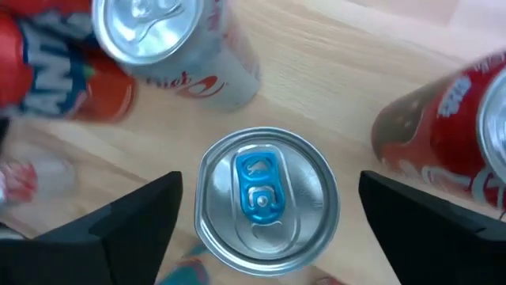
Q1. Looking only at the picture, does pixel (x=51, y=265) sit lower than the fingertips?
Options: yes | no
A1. yes

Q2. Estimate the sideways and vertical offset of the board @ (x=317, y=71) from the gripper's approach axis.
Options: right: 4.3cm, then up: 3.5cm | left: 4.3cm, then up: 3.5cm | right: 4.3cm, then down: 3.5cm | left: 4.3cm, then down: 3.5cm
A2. right: 4.3cm, then up: 3.5cm

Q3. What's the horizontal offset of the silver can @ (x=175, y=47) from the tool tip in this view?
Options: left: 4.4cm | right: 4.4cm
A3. left: 4.4cm

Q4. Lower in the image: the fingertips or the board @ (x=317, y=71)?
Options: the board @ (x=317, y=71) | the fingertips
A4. the fingertips

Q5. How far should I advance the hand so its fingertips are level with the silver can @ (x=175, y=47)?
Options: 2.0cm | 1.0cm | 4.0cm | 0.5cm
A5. 2.0cm

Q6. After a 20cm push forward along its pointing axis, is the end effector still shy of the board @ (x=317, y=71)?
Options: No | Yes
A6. No

